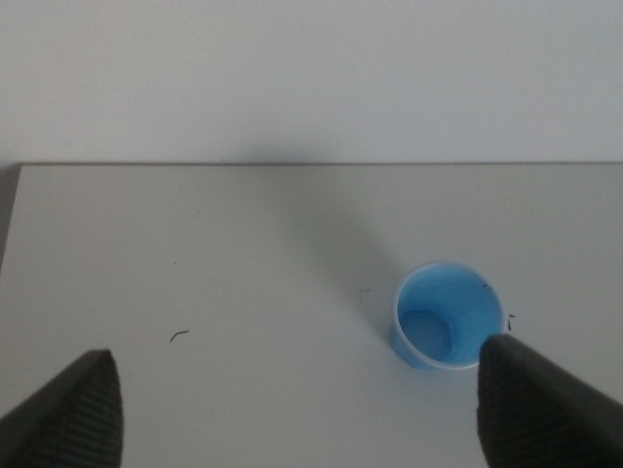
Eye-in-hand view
Work out how far the surface at (223, 375) is from the camera's viewpoint.
approximately 44.1 cm
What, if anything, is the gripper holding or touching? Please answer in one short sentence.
The gripper does not appear to be holding anything.
Report the depth value at the cup at (447, 316).
approximately 45.3 cm
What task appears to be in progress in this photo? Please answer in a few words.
Possibly reaching for a blue cup.
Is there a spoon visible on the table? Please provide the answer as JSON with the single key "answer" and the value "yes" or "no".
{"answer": "no"}
What's the distance to the surface at (70, 390) from the camera position?
approximately 9.4 cm
Estimate the distance from the camera to the surface at (194, 190).
approximately 50.4 cm
